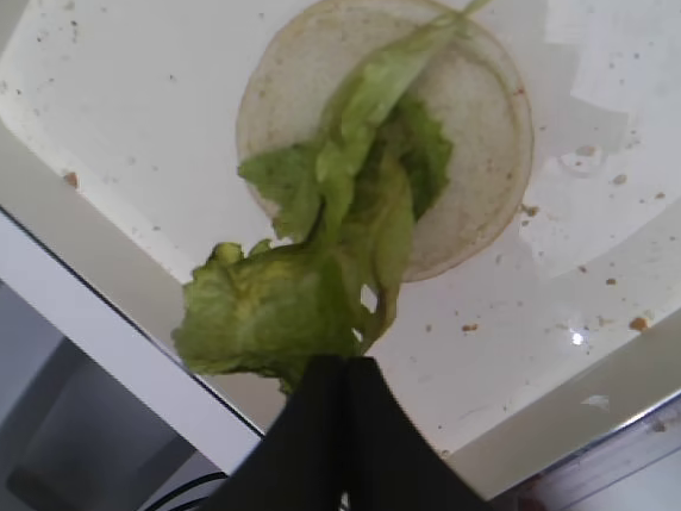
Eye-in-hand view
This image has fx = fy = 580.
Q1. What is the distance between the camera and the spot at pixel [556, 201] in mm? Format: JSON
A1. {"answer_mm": 190}

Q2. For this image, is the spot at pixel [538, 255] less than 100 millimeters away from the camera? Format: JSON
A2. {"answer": false}

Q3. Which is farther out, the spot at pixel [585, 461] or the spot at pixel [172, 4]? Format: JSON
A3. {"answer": "spot at pixel [585, 461]"}

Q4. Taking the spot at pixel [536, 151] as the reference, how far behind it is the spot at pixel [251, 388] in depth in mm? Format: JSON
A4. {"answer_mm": 51}

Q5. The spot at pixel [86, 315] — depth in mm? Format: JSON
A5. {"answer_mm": 262}

